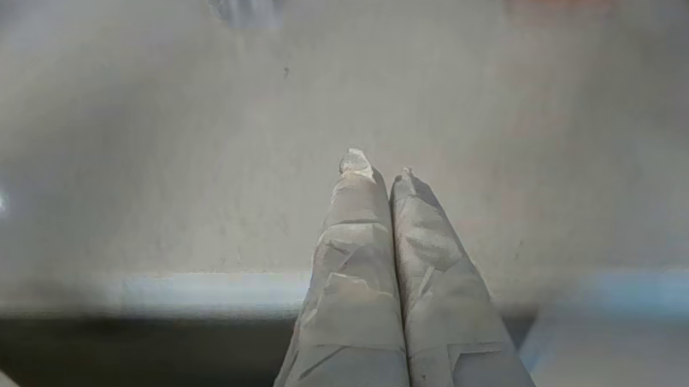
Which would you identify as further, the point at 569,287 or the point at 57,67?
the point at 57,67

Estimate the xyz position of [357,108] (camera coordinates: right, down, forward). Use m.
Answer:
(0.010, -0.066, 0.439)

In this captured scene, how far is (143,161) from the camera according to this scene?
1.346 feet

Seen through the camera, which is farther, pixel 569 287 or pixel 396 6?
pixel 396 6

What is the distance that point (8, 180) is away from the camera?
40.4 centimetres

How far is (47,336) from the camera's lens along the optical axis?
0.370 metres

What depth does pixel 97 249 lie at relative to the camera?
35.8 centimetres

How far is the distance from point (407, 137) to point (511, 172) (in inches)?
3.14

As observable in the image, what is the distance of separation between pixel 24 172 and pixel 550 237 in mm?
376

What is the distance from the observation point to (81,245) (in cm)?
36.1

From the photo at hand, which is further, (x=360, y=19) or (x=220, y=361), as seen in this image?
(x=360, y=19)

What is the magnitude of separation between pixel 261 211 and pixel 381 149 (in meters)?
0.100

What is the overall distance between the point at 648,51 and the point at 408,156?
23.9cm

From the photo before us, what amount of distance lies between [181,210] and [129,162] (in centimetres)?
6.9

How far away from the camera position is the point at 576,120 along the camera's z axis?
0.417m

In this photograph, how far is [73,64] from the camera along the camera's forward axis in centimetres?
49.8

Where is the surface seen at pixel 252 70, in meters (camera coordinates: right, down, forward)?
(-0.079, -0.104, 0.478)

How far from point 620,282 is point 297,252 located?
196 mm

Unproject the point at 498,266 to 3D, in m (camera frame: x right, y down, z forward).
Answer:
(0.094, 0.045, 0.333)

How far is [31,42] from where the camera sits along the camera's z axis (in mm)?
523

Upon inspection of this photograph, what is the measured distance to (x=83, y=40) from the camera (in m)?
0.522
